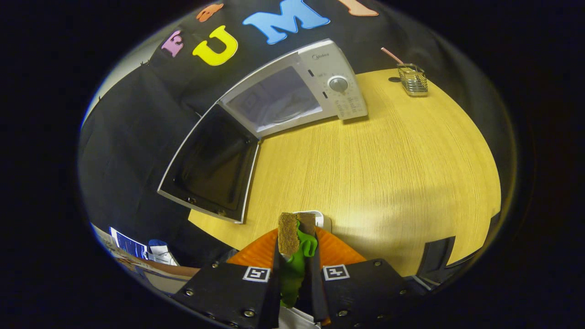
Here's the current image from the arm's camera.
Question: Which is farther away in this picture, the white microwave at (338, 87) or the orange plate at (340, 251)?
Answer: The white microwave.

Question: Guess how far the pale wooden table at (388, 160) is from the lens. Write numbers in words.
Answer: Twenty-six centimetres.

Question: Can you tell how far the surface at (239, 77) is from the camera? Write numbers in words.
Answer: Sixty-five centimetres.

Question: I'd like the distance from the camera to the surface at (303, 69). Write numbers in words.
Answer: Twenty-five centimetres.

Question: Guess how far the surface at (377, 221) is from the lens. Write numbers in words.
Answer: Twenty-two centimetres.

